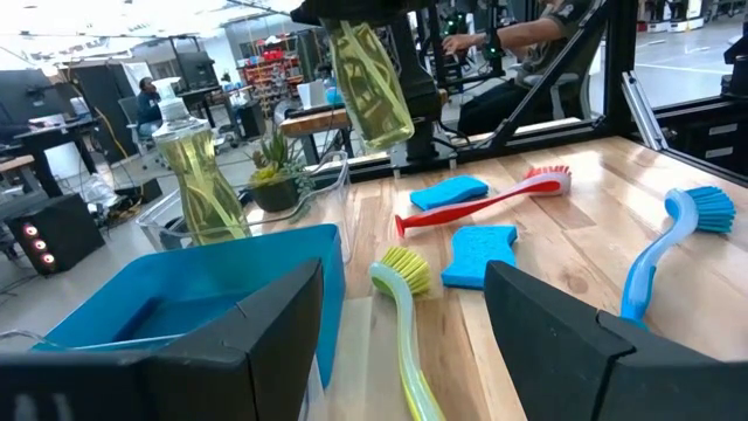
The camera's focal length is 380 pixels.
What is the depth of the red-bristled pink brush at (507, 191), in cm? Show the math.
Real size ≈ 25.9 cm
Endpoints: (395, 222), (571, 174)
Size in pixels = sqrt((571 - 395)^2 + (222 - 174)^2) = 182 px
Depth = focal length * real size / size in pixels = 380 * 25.9 / 182 = 54.1 cm
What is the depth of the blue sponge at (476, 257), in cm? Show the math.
Real size ≈ 6.4 cm
Endpoints: (454, 257), (514, 257)
Size in pixels = 514 - 454 = 60 px
Depth = focal length * real size / size in pixels = 380 * 6.4 / 60 = 40.5 cm
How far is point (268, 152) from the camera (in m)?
0.70
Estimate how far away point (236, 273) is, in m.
0.47
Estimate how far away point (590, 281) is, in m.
0.36
